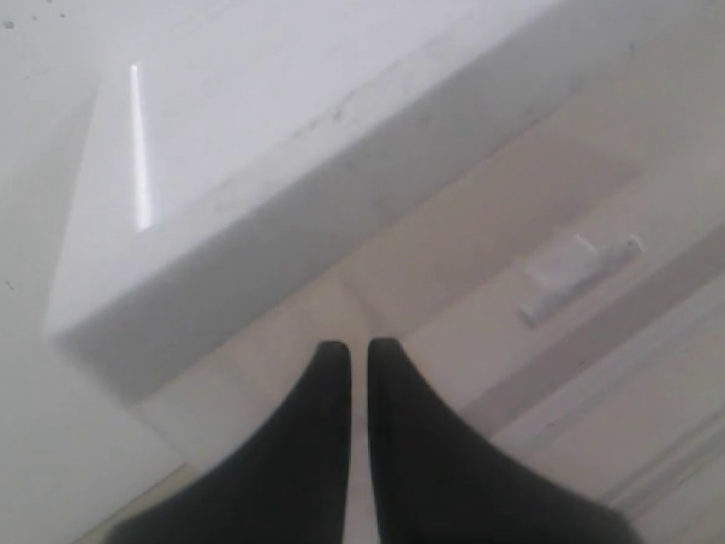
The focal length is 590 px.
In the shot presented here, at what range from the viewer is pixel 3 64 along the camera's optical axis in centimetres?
27.8

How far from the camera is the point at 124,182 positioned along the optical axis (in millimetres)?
151

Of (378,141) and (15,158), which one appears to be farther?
(15,158)

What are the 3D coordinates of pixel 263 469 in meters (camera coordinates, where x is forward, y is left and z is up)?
(0.069, 0.011, -0.023)

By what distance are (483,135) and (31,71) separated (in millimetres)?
262

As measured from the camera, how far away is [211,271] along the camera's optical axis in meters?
0.10

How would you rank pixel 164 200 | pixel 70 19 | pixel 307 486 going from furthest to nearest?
pixel 70 19, pixel 164 200, pixel 307 486

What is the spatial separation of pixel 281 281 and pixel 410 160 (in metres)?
0.03

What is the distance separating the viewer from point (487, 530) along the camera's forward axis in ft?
0.17

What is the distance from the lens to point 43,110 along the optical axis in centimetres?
29.3

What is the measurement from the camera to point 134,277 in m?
0.10

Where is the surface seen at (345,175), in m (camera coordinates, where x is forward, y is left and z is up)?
(0.105, 0.003, 0.017)

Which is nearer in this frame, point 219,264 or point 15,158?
point 219,264

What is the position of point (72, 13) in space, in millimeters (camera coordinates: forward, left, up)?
(279, 138, 123)

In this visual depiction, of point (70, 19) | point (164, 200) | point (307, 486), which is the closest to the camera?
point (307, 486)

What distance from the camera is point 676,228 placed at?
219 mm

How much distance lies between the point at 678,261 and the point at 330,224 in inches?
6.61

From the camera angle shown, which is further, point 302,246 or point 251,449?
point 302,246

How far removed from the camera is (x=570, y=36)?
4.19 inches

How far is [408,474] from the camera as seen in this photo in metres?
0.07

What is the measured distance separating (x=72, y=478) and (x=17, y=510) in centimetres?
4.2

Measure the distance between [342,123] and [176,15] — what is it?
0.23 metres
